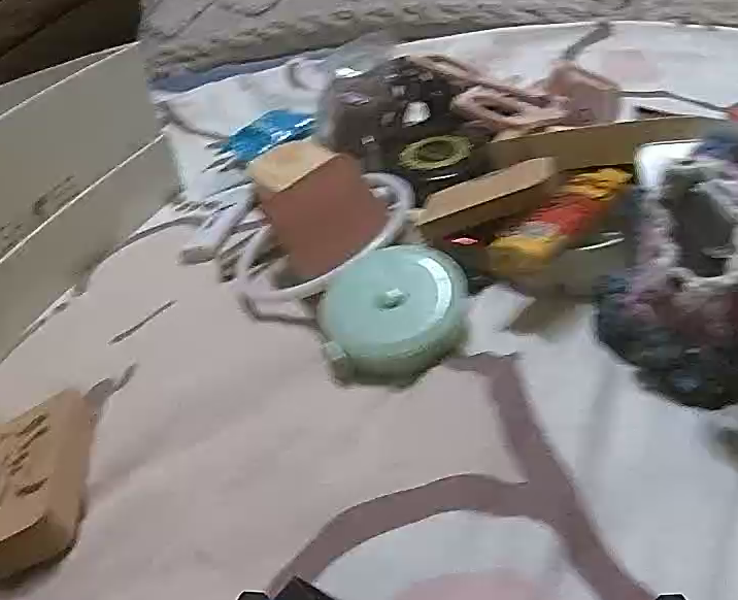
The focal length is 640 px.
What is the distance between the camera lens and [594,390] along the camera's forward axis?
17.6 cm

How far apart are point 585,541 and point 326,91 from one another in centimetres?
29.1

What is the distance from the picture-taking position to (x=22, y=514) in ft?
0.585

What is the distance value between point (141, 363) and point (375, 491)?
139 millimetres

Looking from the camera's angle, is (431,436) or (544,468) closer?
(544,468)

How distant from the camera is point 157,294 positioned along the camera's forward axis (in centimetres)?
31.5

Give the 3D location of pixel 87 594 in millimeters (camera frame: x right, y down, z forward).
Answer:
(-88, 82, 163)

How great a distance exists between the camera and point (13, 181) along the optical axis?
0.326m

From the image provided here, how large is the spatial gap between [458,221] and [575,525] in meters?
0.130

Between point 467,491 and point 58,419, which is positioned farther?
point 58,419

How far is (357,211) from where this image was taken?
260 mm

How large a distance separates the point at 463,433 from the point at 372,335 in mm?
49

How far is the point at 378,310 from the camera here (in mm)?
214

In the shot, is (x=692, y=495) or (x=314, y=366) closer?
(x=692, y=495)

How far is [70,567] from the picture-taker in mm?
174

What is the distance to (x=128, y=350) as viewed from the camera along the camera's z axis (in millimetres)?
275

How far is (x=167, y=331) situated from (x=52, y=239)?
140 mm

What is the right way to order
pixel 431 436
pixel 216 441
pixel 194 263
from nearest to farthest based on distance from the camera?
pixel 431 436, pixel 216 441, pixel 194 263

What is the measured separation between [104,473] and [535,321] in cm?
16.0

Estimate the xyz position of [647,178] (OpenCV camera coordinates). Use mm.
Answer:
(94, -45, 204)

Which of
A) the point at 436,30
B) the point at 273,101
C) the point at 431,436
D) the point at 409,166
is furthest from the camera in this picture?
the point at 436,30

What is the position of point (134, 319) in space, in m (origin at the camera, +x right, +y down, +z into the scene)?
(-0.116, 0.005, 0.301)

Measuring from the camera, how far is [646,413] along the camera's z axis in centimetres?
16.5
